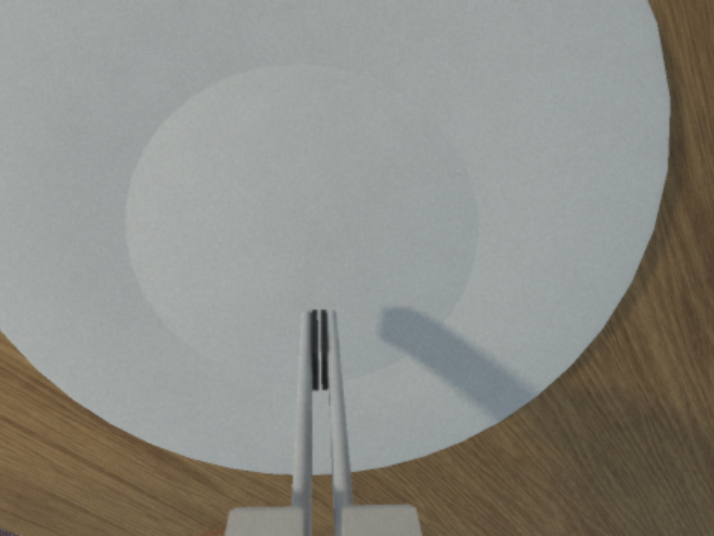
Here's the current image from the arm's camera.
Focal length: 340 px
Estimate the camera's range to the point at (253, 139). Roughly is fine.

5 in from the camera.

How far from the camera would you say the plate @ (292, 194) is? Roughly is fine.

Depth: 5 in.

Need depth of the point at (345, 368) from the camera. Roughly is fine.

Depth: 7 in.

